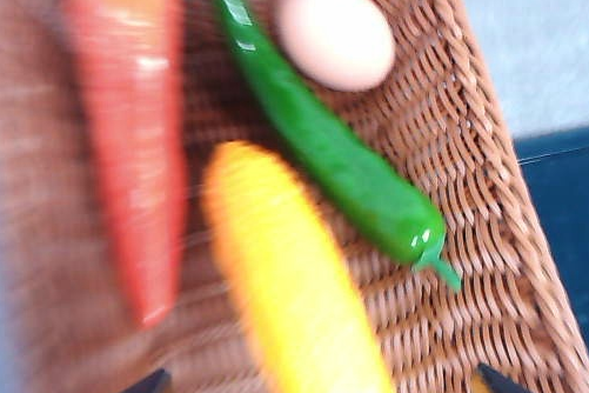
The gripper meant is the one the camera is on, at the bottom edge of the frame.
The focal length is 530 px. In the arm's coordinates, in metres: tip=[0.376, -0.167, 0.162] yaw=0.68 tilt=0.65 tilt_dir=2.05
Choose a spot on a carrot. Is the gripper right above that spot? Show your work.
Carrot: at (122, 13)
Where the gripper would land: (296, 389)
Error right in the image ≈ -0.070 m
Error up in the image ≈ 0.141 m
Image right, in the arm's axes = (cos(yaw), sin(yaw)) = (cos(0.68), sin(0.68)) = (0.778, 0.629)
Image up, in the arm's axes = (-sin(yaw), cos(yaw)) = (-0.629, 0.778)
Move = error right × image right + error up × image up = -0.070 × (0.778, 0.629) + 0.141 × (-0.629, 0.778) = (-0.143, 0.066) m
Goal = tip + move = (0.376, -0.167) + (-0.143, 0.066) = (0.233, -0.101) m
Distance to move = √((-0.143)² + 0.066²) = 0.157 m
Lined up (within 0.02 m)? 0.157 ≥ 0.02, so no
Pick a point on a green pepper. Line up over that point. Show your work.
Green pepper: at (397, 217)
Where the gripper would land: (296, 389)
Error right in the image ≈ 0.044 m
Error up in the image ≈ 0.071 m
Image right, in the arm's axes = (cos(yaw), sin(yaw)) = (cos(0.68), sin(0.68)) = (0.778, 0.629)
Image up, in the arm's axes = (-sin(yaw), cos(yaw)) = (-0.629, 0.778)
Move = error right × image right + error up × image up = 0.044 × (0.778, 0.629) + 0.071 × (-0.629, 0.778) = (-0.010, 0.083) m
Goal = tip + move = (0.376, -0.167) + (-0.010, 0.083) = (0.366, -0.084) m
Distance to move = √((-0.010)² + 0.083²) = 0.084 m
Lined up already (within 0.02 m)? 0.084 ≥ 0.02, so no
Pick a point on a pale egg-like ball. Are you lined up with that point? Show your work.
Pale egg-like ball: at (334, 33)
Where the gripper would land: (296, 389)
Error right in the image ≈ 0.016 m
Error up in the image ≈ 0.156 m
Image right, in the arm's axes = (cos(yaw), sin(yaw)) = (cos(0.68), sin(0.68)) = (0.778, 0.629)
Image up, in the arm's axes = (-sin(yaw), cos(yaw)) = (-0.629, 0.778)
Move = error right × image right + error up × image up = 0.016 × (0.778, 0.629) + 0.156 × (-0.629, 0.778) = (-0.086, 0.131) m
Goal = tip + move = (0.376, -0.167) + (-0.086, 0.131) = (0.290, -0.036) m
Distance to move = √((-0.086)² + 0.131²) = 0.157 m
Lined up (within 0.02 m)? 0.157 ≥ 0.02, so no
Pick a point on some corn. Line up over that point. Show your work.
Corn: at (295, 295)
Where the gripper would land: (296, 389)
Error right in the image ≈ -0.002 m
Error up in the image ≈ 0.035 m
Image right, in the arm's axes = (cos(yaw), sin(yaw)) = (cos(0.68), sin(0.68)) = (0.778, 0.629)
Image up, in the arm's axes = (-sin(yaw), cos(yaw)) = (-0.629, 0.778)
Move = error right × image right + error up × image up = -0.002 × (0.778, 0.629) + 0.035 × (-0.629, 0.778) = (-0.024, 0.026) m
Goal = tip + move = (0.376, -0.167) + (-0.024, 0.026) = (0.352, -0.141) m
Distance to move = √((-0.024)² + 0.026²) = 0.035 m
Lined up already (within 0.02 m)? 0.035 ≥ 0.02, so no
